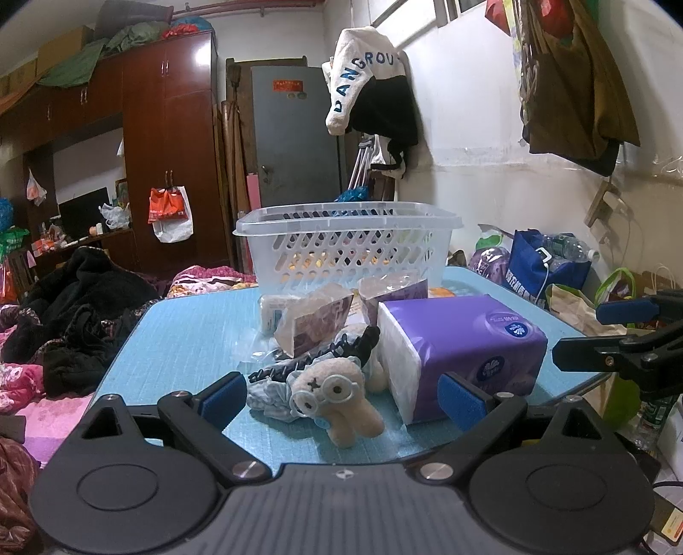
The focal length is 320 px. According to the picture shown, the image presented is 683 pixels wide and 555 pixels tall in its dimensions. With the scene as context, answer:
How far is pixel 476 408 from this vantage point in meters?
0.105

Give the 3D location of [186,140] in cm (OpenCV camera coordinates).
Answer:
(-121.0, -126.4, 203.0)

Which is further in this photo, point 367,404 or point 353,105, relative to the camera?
point 353,105

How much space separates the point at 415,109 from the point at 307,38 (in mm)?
2041

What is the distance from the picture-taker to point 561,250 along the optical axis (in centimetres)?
70.1

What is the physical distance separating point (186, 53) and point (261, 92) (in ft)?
2.604

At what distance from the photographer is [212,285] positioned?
130.3 centimetres

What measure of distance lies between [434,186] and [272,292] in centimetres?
125.5

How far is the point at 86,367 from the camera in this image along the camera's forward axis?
2.346ft

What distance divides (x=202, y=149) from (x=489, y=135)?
2071 millimetres

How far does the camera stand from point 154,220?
2117 millimetres

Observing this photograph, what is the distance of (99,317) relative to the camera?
87.2 cm

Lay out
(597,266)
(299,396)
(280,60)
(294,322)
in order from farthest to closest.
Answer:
(280,60) → (597,266) → (294,322) → (299,396)

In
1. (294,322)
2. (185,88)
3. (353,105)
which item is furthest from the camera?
(185,88)

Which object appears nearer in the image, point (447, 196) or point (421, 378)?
point (421, 378)

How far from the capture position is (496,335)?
21.9cm

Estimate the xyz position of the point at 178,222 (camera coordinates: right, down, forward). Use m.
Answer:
(-1.278, -0.623, 2.201)

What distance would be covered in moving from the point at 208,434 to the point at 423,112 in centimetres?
163.3

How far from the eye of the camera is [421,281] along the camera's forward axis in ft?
0.963

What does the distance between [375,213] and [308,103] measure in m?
2.558

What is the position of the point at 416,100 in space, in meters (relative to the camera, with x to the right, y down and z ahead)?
(0.378, -1.016, 1.339)

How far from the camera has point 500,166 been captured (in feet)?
3.165

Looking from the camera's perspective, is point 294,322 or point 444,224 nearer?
point 294,322
